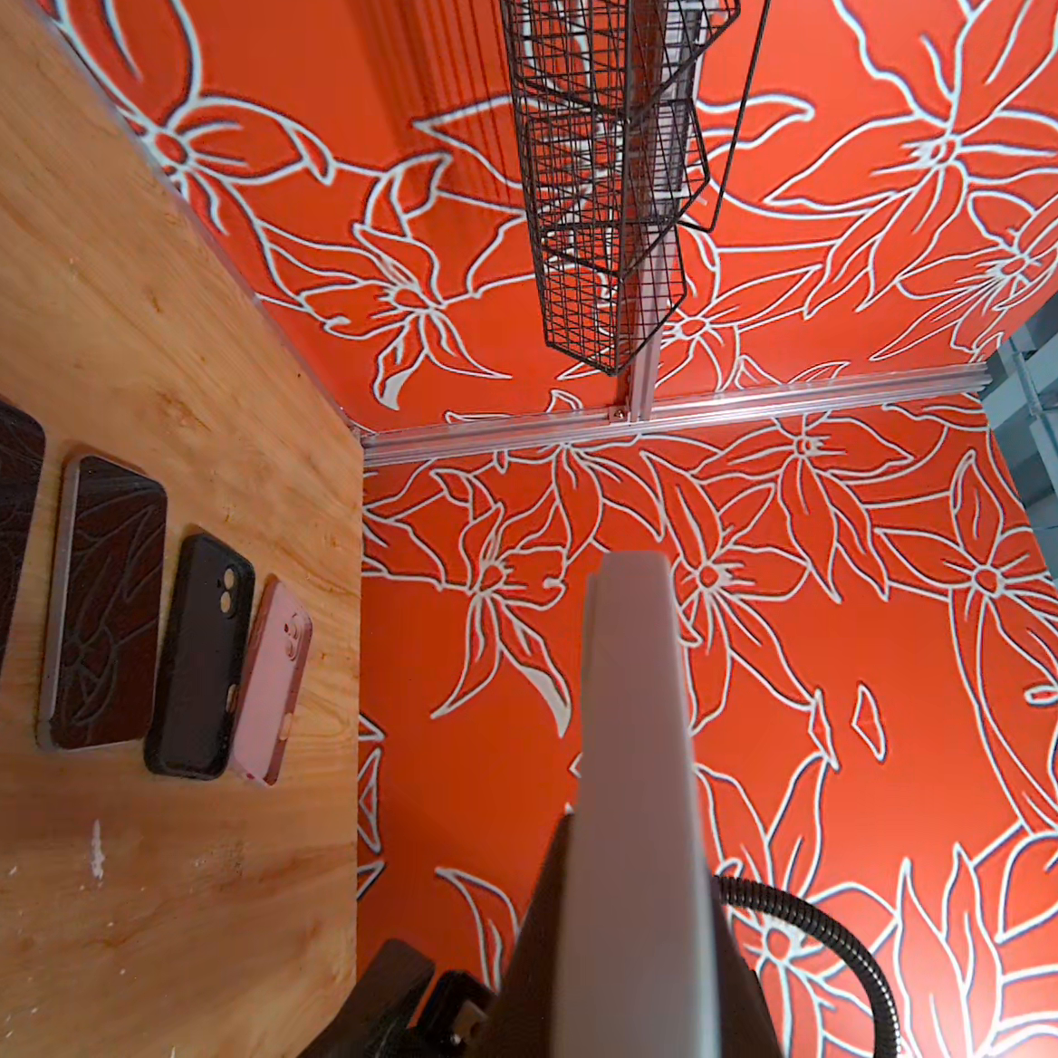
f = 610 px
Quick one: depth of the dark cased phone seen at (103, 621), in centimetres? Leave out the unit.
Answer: 33.6
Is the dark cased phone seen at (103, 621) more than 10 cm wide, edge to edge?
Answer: nope
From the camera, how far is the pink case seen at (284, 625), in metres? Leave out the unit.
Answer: 0.546
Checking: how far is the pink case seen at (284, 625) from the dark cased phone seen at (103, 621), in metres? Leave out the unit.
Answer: 0.215
